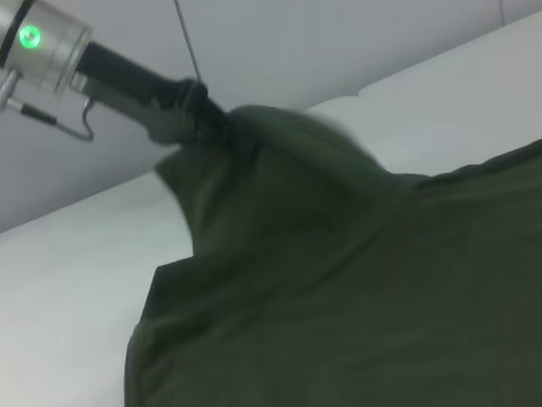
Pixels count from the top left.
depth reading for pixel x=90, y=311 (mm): 596
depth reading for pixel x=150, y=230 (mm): 708
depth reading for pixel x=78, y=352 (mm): 543
